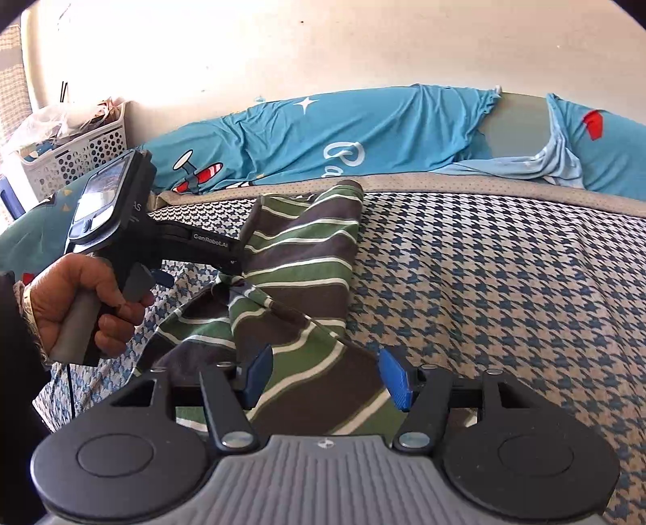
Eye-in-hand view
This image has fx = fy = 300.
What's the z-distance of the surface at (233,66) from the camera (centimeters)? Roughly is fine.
About 55 centimeters from the camera.

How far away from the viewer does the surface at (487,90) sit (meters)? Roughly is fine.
0.41 meters or so.

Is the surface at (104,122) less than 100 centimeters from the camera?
yes

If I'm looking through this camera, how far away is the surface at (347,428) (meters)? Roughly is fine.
It's 0.18 meters away.

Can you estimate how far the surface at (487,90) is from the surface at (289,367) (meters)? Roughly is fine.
That's roughly 0.56 meters.

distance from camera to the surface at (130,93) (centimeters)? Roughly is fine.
Around 65 centimeters.

